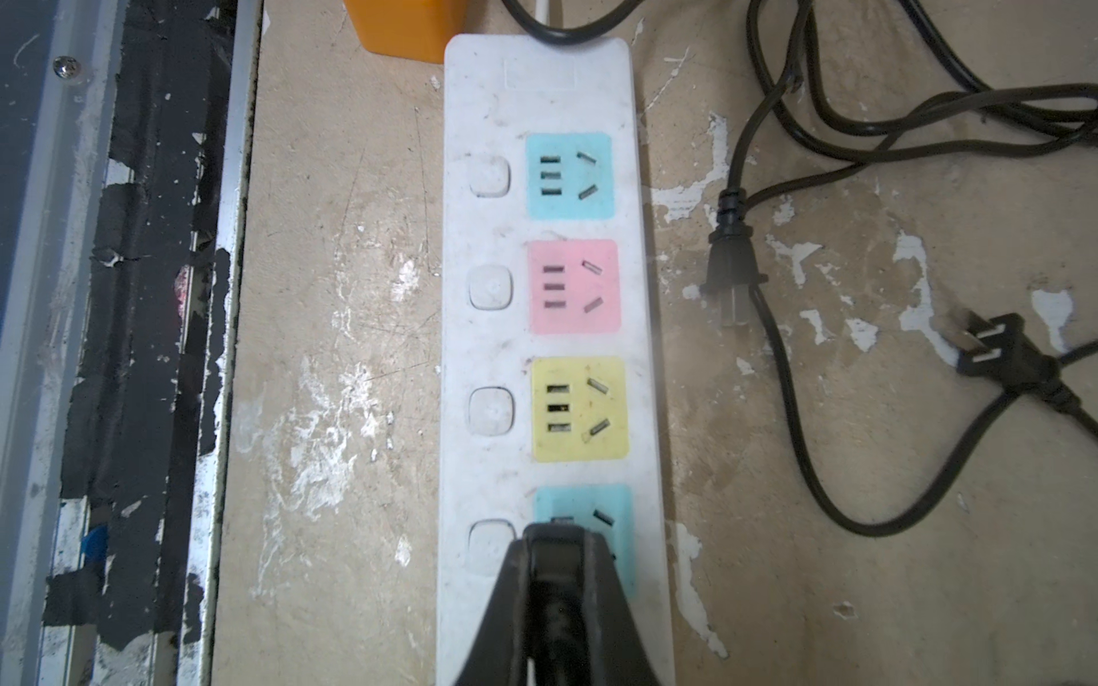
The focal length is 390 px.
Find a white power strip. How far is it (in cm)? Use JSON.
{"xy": [551, 441], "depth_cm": 13.5}
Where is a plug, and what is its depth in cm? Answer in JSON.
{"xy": [734, 265], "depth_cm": 15.4}
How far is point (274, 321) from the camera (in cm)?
16.7
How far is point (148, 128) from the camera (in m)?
0.178
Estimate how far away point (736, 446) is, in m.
0.167
